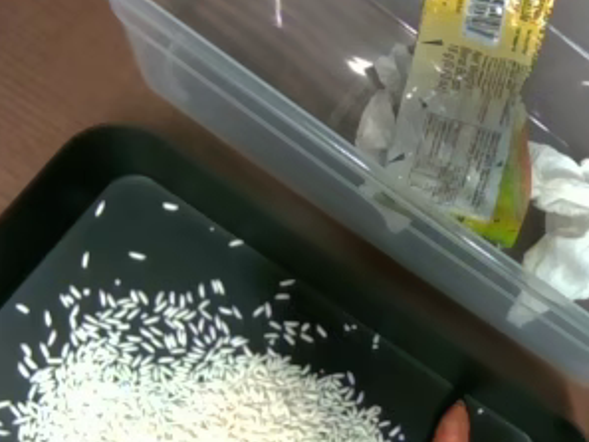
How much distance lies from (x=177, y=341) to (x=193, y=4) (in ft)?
0.546

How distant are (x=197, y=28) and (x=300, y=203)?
0.331 feet

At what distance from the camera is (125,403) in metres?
0.292

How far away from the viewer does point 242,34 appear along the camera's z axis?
34.2cm

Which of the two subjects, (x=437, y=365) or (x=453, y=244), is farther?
(x=437, y=365)

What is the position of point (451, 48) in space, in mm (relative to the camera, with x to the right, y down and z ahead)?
(66, -73, 268)

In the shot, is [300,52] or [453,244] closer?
[453,244]

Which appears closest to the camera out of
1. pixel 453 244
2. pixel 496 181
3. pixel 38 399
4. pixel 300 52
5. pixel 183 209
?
pixel 453 244

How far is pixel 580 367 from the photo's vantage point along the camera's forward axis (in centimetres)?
29.6

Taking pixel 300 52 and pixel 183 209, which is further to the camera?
pixel 300 52

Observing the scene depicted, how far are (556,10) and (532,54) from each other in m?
0.033

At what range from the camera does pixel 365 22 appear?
0.352 m

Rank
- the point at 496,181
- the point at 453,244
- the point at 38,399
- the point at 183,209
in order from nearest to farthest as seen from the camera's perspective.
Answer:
the point at 453,244 → the point at 496,181 → the point at 38,399 → the point at 183,209

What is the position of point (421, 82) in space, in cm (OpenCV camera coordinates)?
(5.3, -5.8, 26.8)

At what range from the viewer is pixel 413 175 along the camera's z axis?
0.899 feet

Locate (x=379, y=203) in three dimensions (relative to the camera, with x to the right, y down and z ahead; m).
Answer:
(0.035, -0.007, 0.258)

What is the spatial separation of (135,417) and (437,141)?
174 mm

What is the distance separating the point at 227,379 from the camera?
298mm

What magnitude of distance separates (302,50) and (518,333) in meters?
0.182

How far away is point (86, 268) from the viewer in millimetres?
304

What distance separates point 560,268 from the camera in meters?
0.284

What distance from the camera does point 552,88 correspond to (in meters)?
0.313

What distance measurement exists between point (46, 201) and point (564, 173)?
0.776 feet
